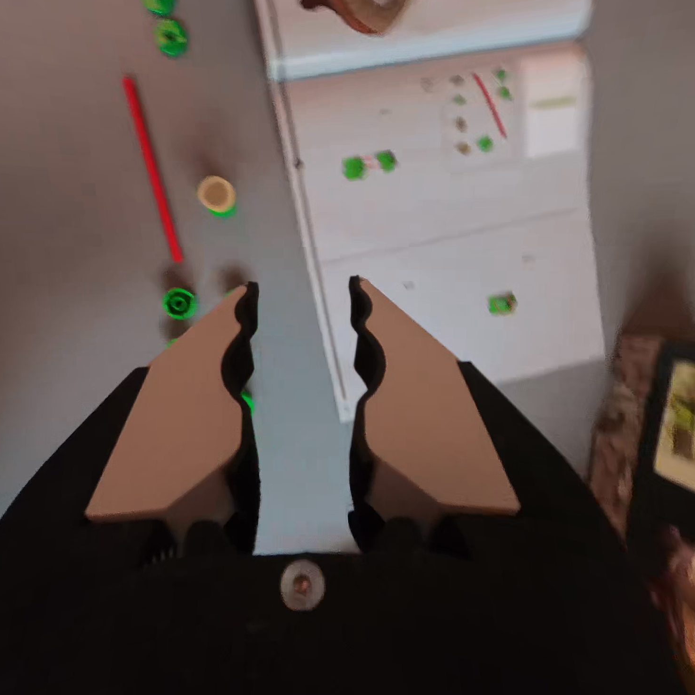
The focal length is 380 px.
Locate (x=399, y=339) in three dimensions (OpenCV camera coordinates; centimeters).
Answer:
(1.3, -0.3, 10.5)

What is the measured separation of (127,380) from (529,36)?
267mm

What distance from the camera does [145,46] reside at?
6.78 inches

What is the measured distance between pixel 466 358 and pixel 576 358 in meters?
0.07

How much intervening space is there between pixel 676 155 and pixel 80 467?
34.1 cm

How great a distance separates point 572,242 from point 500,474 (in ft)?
0.73

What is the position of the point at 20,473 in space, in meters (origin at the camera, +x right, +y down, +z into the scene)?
(-0.181, 0.069, 0.197)

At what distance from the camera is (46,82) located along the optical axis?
16.5 cm

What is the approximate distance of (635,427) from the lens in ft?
0.83

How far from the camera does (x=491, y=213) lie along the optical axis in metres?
0.23

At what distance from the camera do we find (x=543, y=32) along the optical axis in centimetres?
21.0

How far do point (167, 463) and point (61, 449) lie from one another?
22mm

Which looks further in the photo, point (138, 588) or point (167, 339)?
point (167, 339)

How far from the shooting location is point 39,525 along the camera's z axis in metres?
0.06

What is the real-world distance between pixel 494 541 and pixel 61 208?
0.23m

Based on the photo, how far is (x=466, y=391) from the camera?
0.09 metres

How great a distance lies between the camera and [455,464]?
74 mm

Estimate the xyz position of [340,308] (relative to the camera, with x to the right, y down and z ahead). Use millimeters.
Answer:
(-5, -24, 221)

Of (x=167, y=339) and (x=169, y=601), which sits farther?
(x=167, y=339)

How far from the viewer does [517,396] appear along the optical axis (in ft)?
0.85
